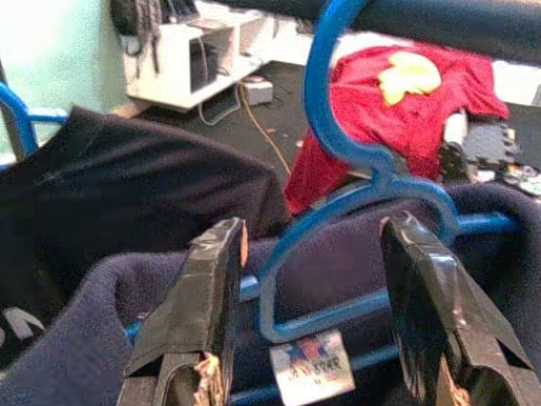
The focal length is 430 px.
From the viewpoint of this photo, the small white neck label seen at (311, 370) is 19 centimeters away.
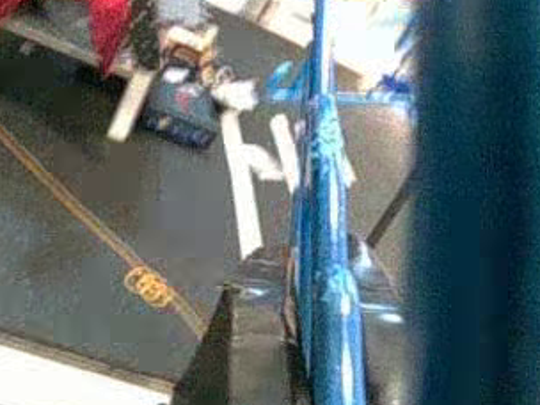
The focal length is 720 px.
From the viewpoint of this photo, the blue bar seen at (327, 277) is 8 centimeters away.
